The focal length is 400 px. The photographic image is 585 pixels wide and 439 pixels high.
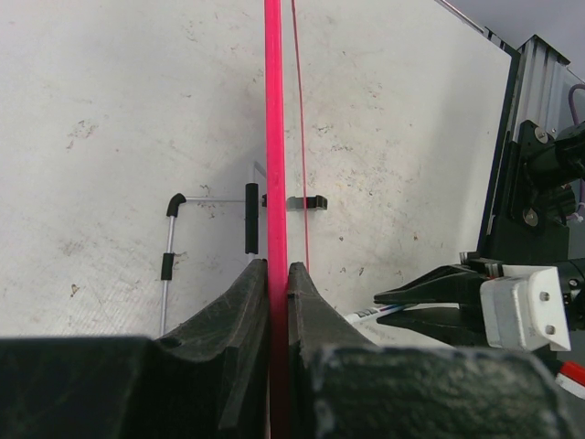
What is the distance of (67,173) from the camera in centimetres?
37.6

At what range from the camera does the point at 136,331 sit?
360 mm

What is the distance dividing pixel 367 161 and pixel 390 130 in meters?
0.068

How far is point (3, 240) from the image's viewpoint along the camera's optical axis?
0.341 meters

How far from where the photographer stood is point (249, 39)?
19.73 inches

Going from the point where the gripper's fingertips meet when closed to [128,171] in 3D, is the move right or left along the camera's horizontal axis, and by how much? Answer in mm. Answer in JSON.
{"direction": "left", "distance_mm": 160}

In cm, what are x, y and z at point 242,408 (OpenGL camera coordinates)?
(-0.8, -3.2, -6.6)

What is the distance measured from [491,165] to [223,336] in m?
0.622

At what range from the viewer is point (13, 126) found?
36.9 centimetres

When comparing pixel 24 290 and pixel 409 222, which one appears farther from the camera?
pixel 409 222

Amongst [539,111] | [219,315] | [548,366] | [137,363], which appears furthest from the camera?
[539,111]

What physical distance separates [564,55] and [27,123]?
2.922ft

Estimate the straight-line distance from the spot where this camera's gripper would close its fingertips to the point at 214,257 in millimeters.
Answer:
268

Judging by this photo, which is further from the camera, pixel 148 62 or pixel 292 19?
pixel 292 19

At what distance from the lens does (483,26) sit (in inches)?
29.23

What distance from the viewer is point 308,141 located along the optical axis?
19.29 inches

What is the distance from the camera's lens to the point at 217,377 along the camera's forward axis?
4.7cm

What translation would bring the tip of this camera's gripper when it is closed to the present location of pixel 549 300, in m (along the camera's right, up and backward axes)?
(0.158, -0.029, -0.084)

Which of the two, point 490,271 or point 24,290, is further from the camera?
point 24,290

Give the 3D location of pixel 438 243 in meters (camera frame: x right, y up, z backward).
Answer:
(0.192, -0.032, -0.520)

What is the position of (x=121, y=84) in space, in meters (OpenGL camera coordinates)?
(-0.182, 0.143, -0.420)

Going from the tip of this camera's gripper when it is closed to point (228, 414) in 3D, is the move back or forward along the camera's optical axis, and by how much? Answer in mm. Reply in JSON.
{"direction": "back", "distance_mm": 91}

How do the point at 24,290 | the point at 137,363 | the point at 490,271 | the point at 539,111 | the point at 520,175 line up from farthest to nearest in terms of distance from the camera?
the point at 539,111
the point at 520,175
the point at 24,290
the point at 490,271
the point at 137,363

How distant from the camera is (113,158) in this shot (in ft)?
1.298

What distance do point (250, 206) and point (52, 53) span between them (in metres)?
0.255

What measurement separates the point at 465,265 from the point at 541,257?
0.304 meters

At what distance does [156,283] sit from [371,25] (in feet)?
1.577
